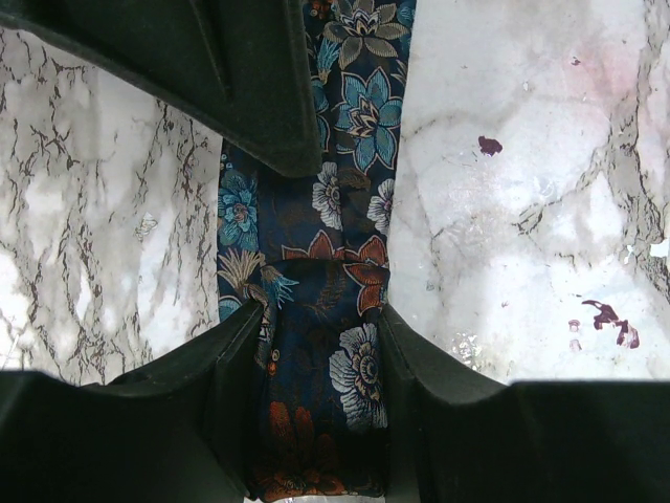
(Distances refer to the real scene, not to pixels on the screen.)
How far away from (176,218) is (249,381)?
87 mm

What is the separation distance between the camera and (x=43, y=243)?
0.166 metres

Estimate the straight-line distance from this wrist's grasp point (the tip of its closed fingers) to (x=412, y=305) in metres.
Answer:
0.037

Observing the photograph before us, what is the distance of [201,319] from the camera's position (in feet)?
0.529

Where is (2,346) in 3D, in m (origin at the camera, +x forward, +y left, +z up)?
(0.163, 0.135, -0.036)

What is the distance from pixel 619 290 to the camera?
15.6 centimetres

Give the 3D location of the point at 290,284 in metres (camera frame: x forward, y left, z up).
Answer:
(0.126, 0.014, -0.009)

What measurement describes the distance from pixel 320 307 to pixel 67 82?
15.0cm

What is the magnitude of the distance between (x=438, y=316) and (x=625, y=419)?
12.8 cm

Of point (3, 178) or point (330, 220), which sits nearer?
point (330, 220)

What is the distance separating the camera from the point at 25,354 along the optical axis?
163 millimetres

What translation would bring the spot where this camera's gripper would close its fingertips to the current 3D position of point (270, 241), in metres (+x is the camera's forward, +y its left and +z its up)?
(0.004, 0.019, 0.024)

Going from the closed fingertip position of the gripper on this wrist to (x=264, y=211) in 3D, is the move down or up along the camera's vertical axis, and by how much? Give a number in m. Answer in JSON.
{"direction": "up", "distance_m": 0.036}

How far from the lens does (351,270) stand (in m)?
0.127

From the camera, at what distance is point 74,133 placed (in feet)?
0.556

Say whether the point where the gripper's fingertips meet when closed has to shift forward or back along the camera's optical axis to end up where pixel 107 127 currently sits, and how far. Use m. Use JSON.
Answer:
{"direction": "forward", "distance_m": 0.020}

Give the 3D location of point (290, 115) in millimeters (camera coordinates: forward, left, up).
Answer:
(121, 14, 42)

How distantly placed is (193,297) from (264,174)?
0.056 meters

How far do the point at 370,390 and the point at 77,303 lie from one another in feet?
0.418

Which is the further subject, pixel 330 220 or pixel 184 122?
pixel 184 122

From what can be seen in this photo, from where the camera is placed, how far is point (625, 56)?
6.44 inches

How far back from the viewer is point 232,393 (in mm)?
88

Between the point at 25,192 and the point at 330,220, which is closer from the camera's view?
the point at 330,220

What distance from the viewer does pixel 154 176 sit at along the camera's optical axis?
0.547 ft

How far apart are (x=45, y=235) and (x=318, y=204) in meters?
0.115
